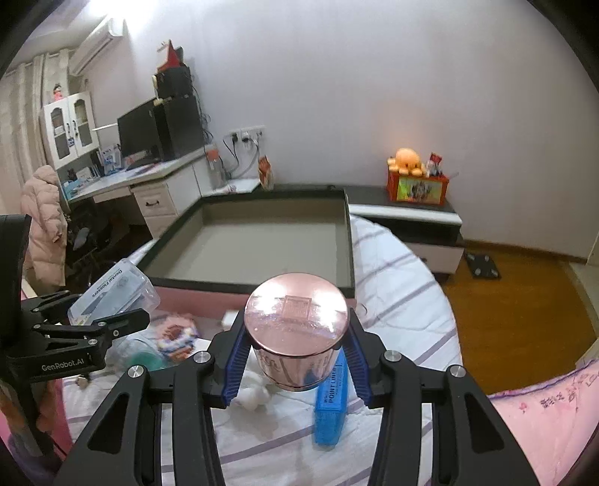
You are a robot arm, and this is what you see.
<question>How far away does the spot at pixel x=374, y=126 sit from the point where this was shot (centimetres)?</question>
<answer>~110.6 centimetres</answer>
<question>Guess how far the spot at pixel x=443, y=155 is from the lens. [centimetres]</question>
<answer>~108.0 centimetres</answer>
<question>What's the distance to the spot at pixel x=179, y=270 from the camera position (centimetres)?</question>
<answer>~32.7 centimetres</answer>
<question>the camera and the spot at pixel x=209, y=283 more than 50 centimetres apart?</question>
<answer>No</answer>
